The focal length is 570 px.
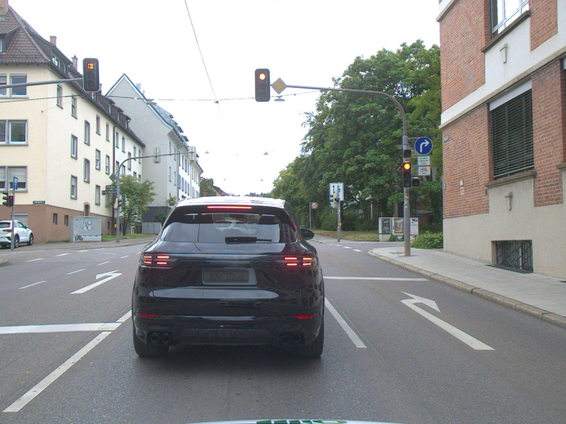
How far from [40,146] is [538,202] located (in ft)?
105

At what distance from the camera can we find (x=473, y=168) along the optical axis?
57.1ft

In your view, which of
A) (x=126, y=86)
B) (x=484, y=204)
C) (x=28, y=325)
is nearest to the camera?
(x=28, y=325)

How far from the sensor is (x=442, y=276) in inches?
537

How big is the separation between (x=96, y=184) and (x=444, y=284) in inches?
1576

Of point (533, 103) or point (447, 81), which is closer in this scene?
point (533, 103)

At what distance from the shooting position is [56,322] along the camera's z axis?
312 inches

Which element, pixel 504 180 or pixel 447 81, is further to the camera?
pixel 447 81

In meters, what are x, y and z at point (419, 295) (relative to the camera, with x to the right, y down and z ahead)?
(2.62, 1.53, 11.05)

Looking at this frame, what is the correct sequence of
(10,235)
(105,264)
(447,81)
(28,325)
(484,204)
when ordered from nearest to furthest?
(28,325)
(484,204)
(105,264)
(447,81)
(10,235)

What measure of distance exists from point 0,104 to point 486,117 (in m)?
31.8

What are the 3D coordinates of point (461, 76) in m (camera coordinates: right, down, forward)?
(5.72, -4.15, 18.45)

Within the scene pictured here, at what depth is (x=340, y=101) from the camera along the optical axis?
142 ft

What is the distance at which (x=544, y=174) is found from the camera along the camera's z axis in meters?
13.2

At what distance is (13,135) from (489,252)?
114 ft

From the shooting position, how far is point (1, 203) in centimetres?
3637

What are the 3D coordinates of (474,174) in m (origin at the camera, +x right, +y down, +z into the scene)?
(5.79, -1.10, 17.38)

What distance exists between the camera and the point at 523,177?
14.1 meters

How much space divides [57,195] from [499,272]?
32.1m

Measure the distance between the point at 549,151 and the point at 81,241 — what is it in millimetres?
31500

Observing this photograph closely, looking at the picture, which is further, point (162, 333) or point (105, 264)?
point (105, 264)

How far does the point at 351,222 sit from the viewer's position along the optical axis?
6120cm

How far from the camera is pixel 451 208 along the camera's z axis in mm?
19441
